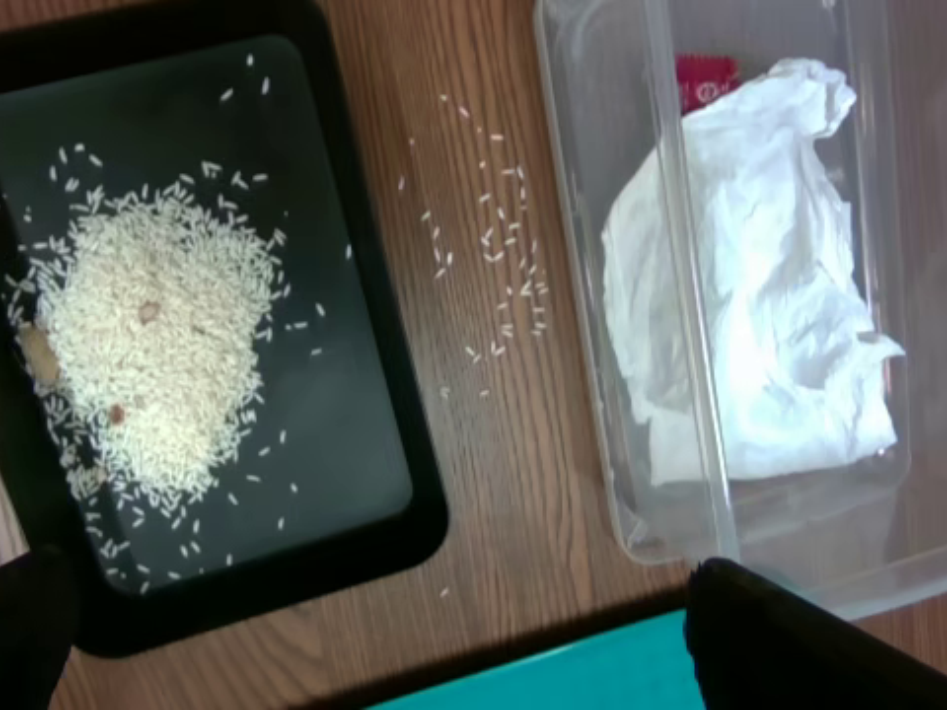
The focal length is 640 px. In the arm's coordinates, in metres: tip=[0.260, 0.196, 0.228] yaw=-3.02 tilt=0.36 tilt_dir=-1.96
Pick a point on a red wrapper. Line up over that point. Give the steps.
Red wrapper: pixel (705, 71)
Spot straight below the gripper: (298, 357)
Error right in the picture: about 0.183 m
Error up in the picture: about 0.137 m
Picture right, in the arm's axes = (cos(yaw), sin(yaw)) = (cos(-3.02), sin(-3.02)) = (-0.993, -0.121)
Picture up, in the arm's axes = (-sin(yaw), cos(yaw)) = (0.121, -0.993)
Move = error right * picture right + error up * picture up = 0.183 * (-0.993, -0.121) + 0.137 * (0.121, -0.993) = (-0.165, -0.158) m
New position = tip + move = (0.260, 0.196) + (-0.165, -0.158) = (0.095, 0.038) m
Length of the move = sqrt((-0.165)^2 + (-0.158)^2) = 0.228 m
Lined up already (within 0.02 m)? 0.228 >= 0.02, so no
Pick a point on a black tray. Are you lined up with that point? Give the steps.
Black tray: pixel (109, 81)
Spot straight below the gripper: (298, 357)
Error right in the picture: about -0.085 m
Error up in the picture: about 0.129 m
Picture right, in the arm's axes = (cos(yaw), sin(yaw)) = (cos(-3.02), sin(-3.02)) = (-0.993, -0.121)
Picture up, in the arm's axes = (-sin(yaw), cos(yaw)) = (0.121, -0.993)
Move = error right * picture right + error up * picture up = -0.085 * (-0.993, -0.121) + 0.129 * (0.121, -0.993) = (0.100, -0.118) m
New position = tip + move = (0.260, 0.196) + (0.100, -0.118) = (0.360, 0.078) m
Length of the move = sqrt(0.100^2 + (-0.118)^2) = 0.155 m
Lined up (within 0.02 m)? 0.155 >= 0.02, so no
